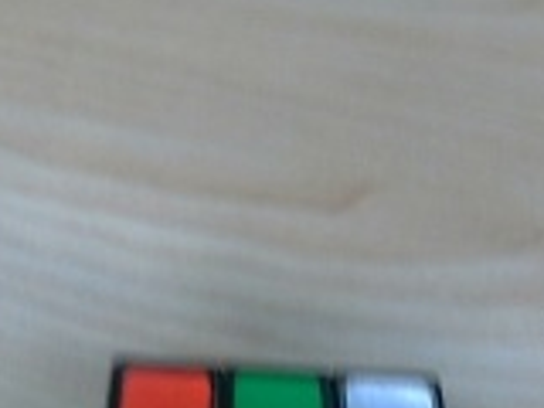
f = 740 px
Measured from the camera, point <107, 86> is 23.0 centimetres away.
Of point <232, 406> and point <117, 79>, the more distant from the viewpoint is point <117, 79>.
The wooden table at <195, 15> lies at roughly 25.3 centimetres from the camera.
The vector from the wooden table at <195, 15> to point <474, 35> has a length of 9.7 centimetres.
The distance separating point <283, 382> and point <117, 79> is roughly 13.8 centimetres.
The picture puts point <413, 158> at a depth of 22.7 centimetres.
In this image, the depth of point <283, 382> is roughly 12.5 centimetres.
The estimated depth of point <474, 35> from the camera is 26.0 centimetres.
